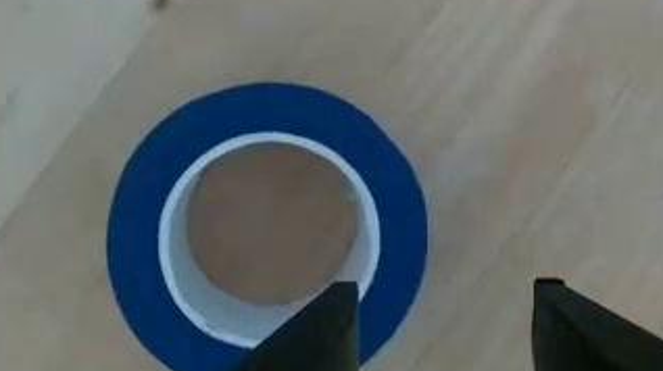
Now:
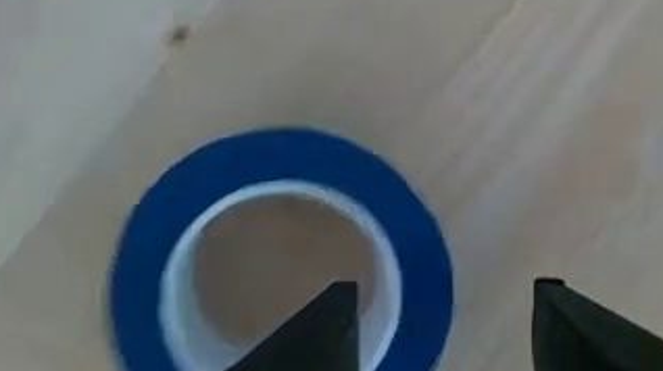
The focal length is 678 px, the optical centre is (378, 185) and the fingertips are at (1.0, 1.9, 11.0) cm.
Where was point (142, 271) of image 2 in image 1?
[137, 224]
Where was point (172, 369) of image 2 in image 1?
[168, 312]
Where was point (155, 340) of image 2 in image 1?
[154, 289]
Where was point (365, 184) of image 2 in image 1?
[343, 133]
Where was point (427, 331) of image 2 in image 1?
[404, 273]
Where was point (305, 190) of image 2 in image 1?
[287, 139]
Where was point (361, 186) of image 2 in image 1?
[339, 135]
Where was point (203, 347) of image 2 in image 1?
[196, 292]
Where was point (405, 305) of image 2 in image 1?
[383, 246]
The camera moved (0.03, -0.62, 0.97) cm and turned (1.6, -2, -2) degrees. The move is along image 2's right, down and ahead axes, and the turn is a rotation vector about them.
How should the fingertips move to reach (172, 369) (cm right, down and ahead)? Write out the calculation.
Same point in image 1: (168, 312)
Lens distortion: small
Without the rotation = (168, 312) rotated by (-1.6, 2, 2) degrees = (188, 323)
Shift in y = 323 − 369 = -46 px
Pixels from centre = 323 − 185 = 138 px
Depth = (focal length × move down − pixels from centre × move ahead) ÷ shift = (678 × (-0.62) − 138 × 0.97) ÷ (-46) = (-420.36 − 133.86) ÷ (-46) = -554.22 ÷ (-46) = 12.0 cm
Right of the camera = (x − centre x) × depth ÷ focal length = (172 − 378) × 12.0 ÷ 678 = -3.6 cm
Down from the camera = (y − centre y) × depth ÷ focal length = (369 − 185) × 12.0 ÷ 678 = 3.3 cm
From the fingertips = (right, down, depth) − fingertips = (-3.6, 3.3, 12.0) − (1.0, 1.9, 11.0) = (-4.6, 1.4, 1.0) cm
Would closing now pinch that exact spot? maybe
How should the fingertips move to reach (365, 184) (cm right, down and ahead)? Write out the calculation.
Same point in image 1: (343, 133)
Lens distortion: small
Without the rotation = (343, 133) rotated by (-1.6, 2, 2) degrees = (368, 151)
Shift in y = 151 − 184 = -33 px
Pixels from centre = 151 − 185 = -34 px
Depth = (focal length × move down − pixels from centre × move ahead) ÷ shift = (678 × (-0.62) − (-34) × 0.97) ÷ (-33) = (-420.36 − (-32.98)) ÷ (-33) = -387.38 ÷ (-33) = 11.7 cm
Right of the camera = (x − centre x) × depth ÷ focal length = (365 − 378) × 11.7 ÷ 678 = -0.2 cm
Down from the camera = (y − centre y) × depth ÷ focal length = (184 − 185) × 11.7 ÷ 678 = 0.0 cm
From the fingertips = (right, down, depth) − fingertips = (-0.2, 0.0, 11.7) − (1.0, 1.9, 11.0) = (-1.2, -1.9, 0.7) cm
Would closing now pinch that exact spot? maybe
